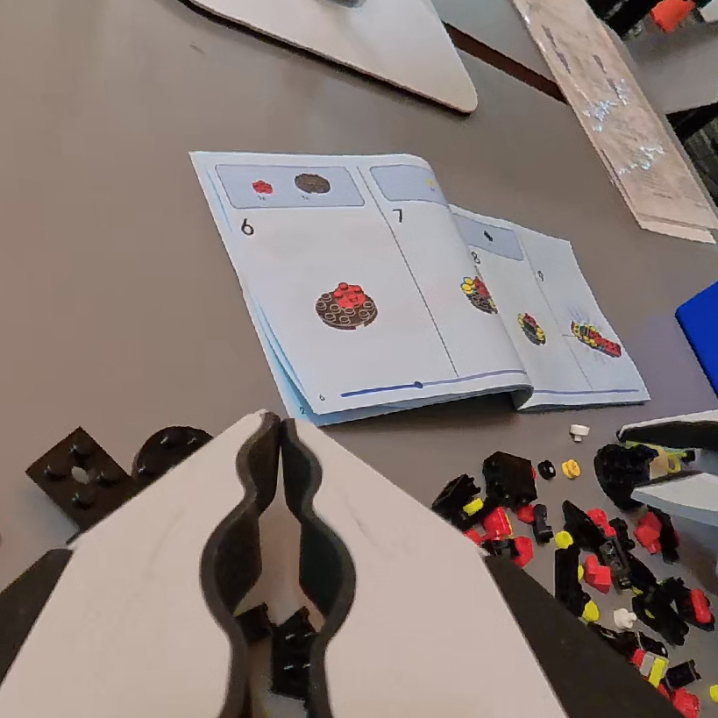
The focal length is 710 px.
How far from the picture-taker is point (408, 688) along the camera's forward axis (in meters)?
0.072

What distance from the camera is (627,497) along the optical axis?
325mm

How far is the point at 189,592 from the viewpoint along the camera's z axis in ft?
0.272

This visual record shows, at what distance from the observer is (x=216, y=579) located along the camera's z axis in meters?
0.089

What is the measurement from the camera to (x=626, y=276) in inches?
19.18

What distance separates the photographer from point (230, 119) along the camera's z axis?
0.894 ft

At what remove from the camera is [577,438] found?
12.87 inches

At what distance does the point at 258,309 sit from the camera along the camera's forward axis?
0.225 m

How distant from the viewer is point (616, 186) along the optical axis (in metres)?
0.566

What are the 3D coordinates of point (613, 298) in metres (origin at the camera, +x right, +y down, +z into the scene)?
(0.148, -0.030, 0.450)
